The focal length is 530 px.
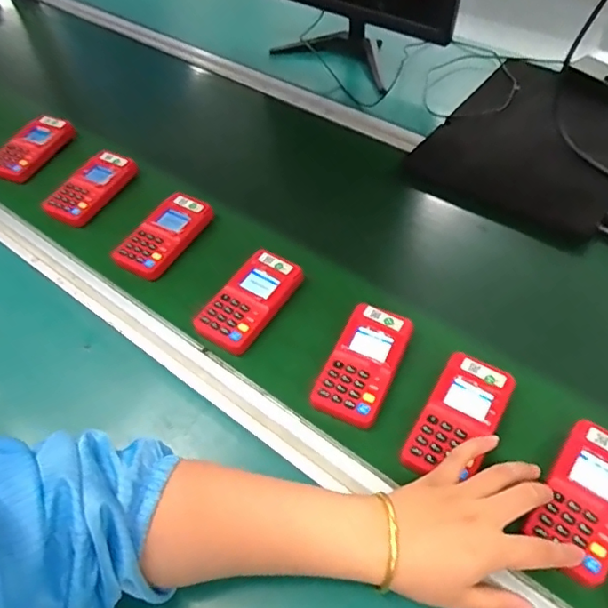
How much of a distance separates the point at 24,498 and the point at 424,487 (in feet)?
0.909

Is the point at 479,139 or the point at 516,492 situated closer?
the point at 516,492

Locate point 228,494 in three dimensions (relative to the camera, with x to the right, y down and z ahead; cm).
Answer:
(-5.3, 13.3, 37.1)

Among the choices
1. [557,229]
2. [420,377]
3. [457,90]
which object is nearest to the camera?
[420,377]

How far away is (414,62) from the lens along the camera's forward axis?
0.825 m

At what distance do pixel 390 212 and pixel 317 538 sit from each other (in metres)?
0.447

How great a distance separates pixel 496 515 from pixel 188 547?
219 mm

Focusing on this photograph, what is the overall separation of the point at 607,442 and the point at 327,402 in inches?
9.41

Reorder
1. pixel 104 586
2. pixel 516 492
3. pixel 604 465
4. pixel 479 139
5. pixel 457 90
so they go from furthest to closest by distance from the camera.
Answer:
pixel 457 90
pixel 479 139
pixel 604 465
pixel 516 492
pixel 104 586

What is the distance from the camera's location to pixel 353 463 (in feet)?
1.534

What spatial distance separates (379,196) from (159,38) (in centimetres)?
57.2

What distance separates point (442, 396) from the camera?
0.480 meters

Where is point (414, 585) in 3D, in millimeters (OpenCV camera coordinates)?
(77, 195, 369)

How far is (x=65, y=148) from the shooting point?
77.5 cm

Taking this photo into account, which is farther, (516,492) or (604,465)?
(604,465)

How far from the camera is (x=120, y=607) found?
380 millimetres

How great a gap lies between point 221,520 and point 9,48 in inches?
42.42

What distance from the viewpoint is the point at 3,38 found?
1.032 meters

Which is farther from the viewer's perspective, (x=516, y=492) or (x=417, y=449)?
(x=417, y=449)

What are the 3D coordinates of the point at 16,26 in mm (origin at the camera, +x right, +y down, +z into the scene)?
(-543, -524, 1001)

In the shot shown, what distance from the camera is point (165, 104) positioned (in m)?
1.124

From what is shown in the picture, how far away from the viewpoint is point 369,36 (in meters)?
0.875

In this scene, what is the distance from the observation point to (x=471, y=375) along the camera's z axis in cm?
49.1
